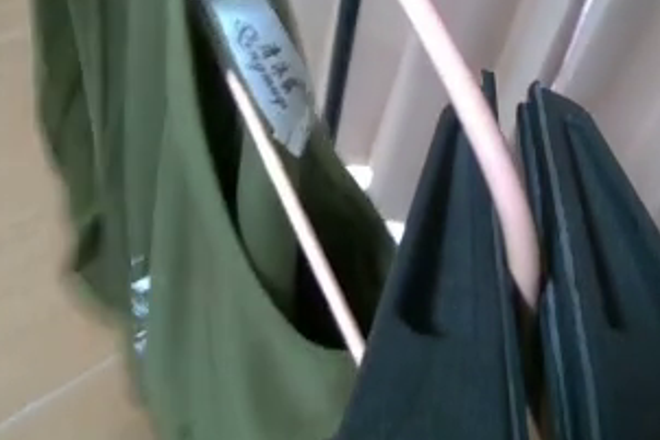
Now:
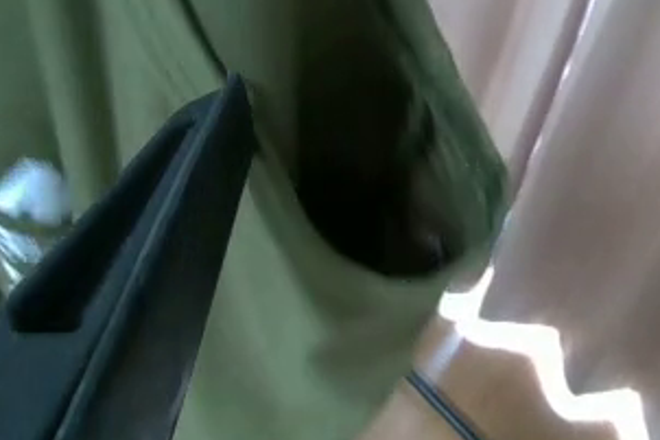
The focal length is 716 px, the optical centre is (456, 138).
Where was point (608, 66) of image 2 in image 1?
[591, 90]
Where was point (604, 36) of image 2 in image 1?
[589, 62]
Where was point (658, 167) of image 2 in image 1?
[634, 184]
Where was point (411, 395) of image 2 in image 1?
hidden
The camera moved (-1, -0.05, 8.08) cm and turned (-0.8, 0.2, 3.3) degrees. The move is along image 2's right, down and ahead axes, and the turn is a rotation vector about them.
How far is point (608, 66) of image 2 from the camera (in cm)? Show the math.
In image 1: (591, 90)
Lens distortion: small
Without the rotation = (591, 90) rotated by (0.8, -0.2, -3.3) degrees = (585, 72)
Parallax in x = 585 − 608 = -23 px
Pixels from centre = 585 − 456 = 129 px
Depth = (focal length × move right − pixels from centre × move ahead) / parallax = (716 × (-1) − 129 × 8.08) / (-23) = (-716 − 1042.32) / (-23) = -1758.32 / (-23) = 76.4 cm
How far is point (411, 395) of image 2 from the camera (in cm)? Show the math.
In image 1: hidden, so can't triangulate
Estimated depth ≈ 108.0 cm
